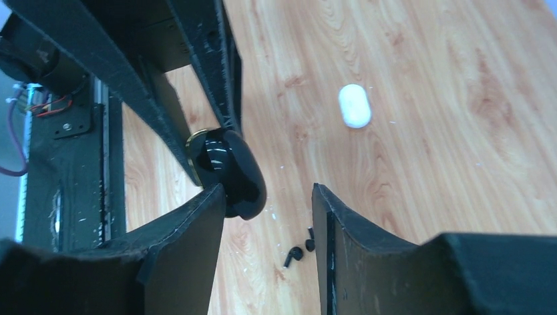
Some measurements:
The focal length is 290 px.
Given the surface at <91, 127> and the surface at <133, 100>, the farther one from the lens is the surface at <91, 127>.
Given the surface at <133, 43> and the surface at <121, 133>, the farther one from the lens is the surface at <121, 133>.
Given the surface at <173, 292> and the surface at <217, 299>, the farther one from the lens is the surface at <217, 299>.
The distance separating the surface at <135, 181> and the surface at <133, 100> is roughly 0.333m.
